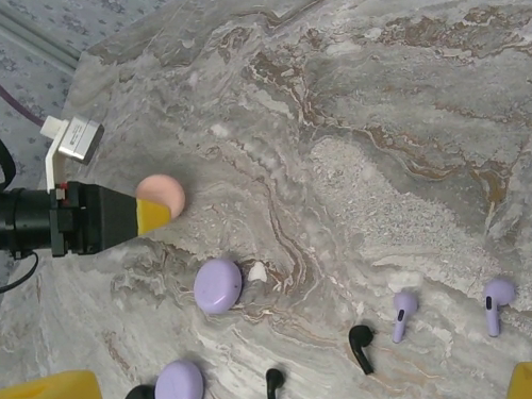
Query: If a curtain were drawn across the photo starting from the left edge, would the lavender earbud at pixel [501, 292] be hidden before the centre is?
Result: no
Query: Packing a shelf left to right in the order shown in the photo, does the lavender earbud at pixel [501, 292] go in before or after the black earbud at pixel [361, 335]?
Result: after
